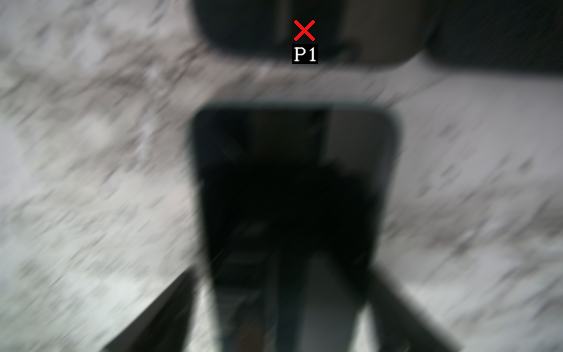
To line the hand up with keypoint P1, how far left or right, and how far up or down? 10 millimeters to the right, 96 millimeters up.
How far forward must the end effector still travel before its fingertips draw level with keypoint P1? 7 millimeters.
